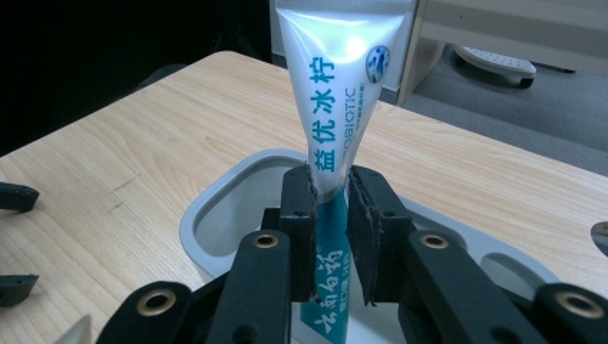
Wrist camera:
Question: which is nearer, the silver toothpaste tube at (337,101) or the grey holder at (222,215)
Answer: The silver toothpaste tube

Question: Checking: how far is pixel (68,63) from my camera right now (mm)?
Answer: About 1175 mm

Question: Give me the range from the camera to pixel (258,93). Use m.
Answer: About 0.428 m

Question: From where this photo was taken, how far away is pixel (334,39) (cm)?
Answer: About 8.2 cm

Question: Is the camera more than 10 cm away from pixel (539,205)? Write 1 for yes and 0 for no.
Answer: 1

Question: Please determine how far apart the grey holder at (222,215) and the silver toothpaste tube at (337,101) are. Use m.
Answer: About 0.099 m

